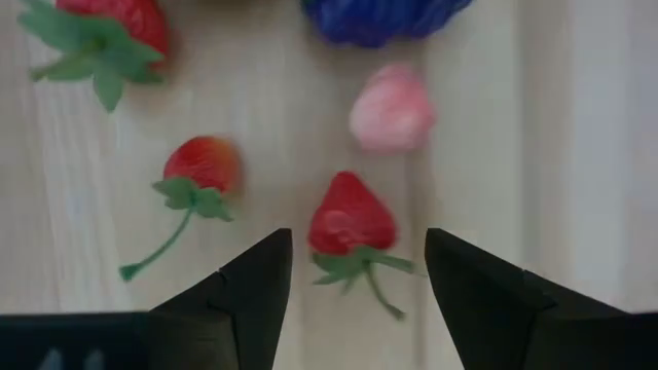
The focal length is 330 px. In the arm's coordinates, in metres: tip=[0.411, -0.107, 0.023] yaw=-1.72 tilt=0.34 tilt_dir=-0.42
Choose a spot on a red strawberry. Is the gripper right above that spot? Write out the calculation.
Red strawberry: pixel (108, 34)
Where the gripper would land: (362, 246)
Gap right in the image ≈ -0.076 m
Gap up in the image ≈ 0.065 m
Image right, in the arm's axes = (cos(yaw), sin(yaw)) = (cos(-1.72), sin(-1.72)) = (-0.149, -0.989)
Image up, in the arm's axes = (-sin(yaw), cos(yaw)) = (0.989, -0.149)
Move = gap right × image right + gap up × image up = -0.076 × (-0.149, -0.989) + 0.065 × (0.989, -0.149) = (0.076, 0.065) m
Goal = tip + move = (0.411, -0.107) + (0.076, 0.065) = (0.487, -0.042) m
Distance to move = √(0.076² + 0.065²) = 0.100 m
Lined up (within 0.02 m)? 0.100 ≥ 0.02, so no
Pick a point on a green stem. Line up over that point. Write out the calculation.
Green stem: pixel (392, 308)
Where the gripper would land: (362, 246)
Gap right in the image ≈ 0.017 m
Gap up in the image ≈ -0.031 m
Image right, in the arm's axes = (cos(yaw), sin(yaw)) = (cos(-1.72), sin(-1.72)) = (-0.149, -0.989)
Image up, in the arm's axes = (-sin(yaw), cos(yaw)) = (0.989, -0.149)
Move = gap right × image right + gap up × image up = 0.017 × (-0.149, -0.989) + (-0.031) × (0.989, -0.149) = (-0.033, -0.012) m
Goal = tip + move = (0.411, -0.107) + (-0.033, -0.012) = (0.378, -0.119) m
Distance to move = √((-0.033)² + (-0.012)²) = 0.035 m
Lined up to begin with (within 0.02 m)? 0.035 ≥ 0.02, so no
